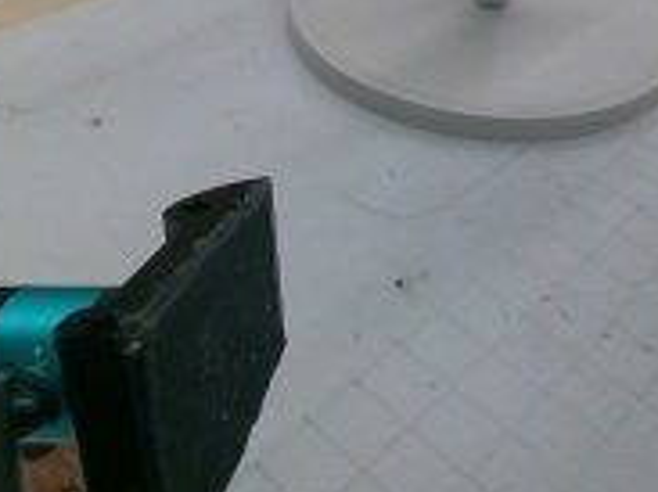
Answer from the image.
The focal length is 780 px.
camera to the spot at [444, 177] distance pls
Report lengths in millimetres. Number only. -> 319
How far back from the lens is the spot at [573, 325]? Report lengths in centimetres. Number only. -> 26.4
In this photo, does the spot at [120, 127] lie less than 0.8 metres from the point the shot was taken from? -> yep
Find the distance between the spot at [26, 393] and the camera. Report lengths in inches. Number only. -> 3.0
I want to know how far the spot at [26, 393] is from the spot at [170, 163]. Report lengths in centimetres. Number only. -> 25.9
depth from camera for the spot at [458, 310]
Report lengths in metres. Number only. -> 0.271
